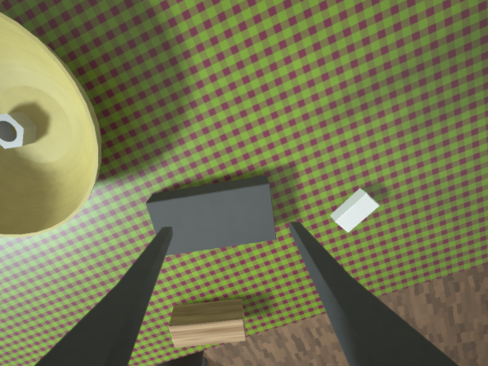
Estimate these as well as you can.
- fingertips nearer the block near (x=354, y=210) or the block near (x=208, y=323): The block near (x=354, y=210).
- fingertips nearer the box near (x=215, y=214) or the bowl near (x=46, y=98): The box.
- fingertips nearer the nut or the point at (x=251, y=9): The point at (x=251, y=9).
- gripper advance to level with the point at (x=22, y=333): 114 mm.
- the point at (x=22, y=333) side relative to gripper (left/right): Left.
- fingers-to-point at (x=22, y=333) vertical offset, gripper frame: 249 mm down.
